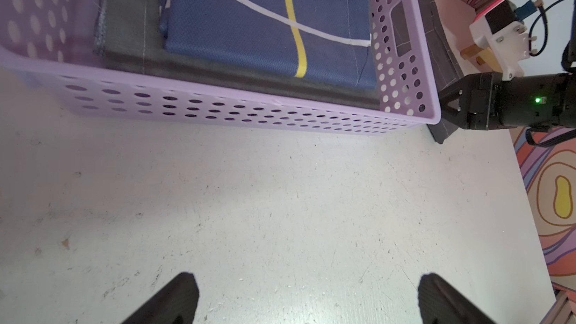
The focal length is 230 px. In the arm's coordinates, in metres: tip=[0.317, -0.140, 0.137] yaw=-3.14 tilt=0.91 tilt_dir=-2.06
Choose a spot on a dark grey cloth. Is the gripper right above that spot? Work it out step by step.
Dark grey cloth: at (129, 41)
Where the gripper would land: (229, 258)
Error right in the image ≈ -0.089 m
Error up in the image ≈ 0.133 m
Image right, in the arm's axes = (cos(yaw), sin(yaw)) = (cos(-3.14), sin(-3.14)) = (-1.000, -0.002)
Image up, in the arm's axes = (-sin(yaw), cos(yaw)) = (0.002, -1.000)
Move = error right · image right + error up · image up = -0.089 · (-1.000, -0.002) + 0.133 · (0.002, -1.000) = (0.089, -0.133) m
New position = tip + move = (0.317, -0.140) + (0.089, -0.133) = (0.406, -0.273) m
Distance to move = √(0.089² + (-0.133)²) = 0.160 m
Lined up (within 0.02 m)? 0.160 ≥ 0.02, so no
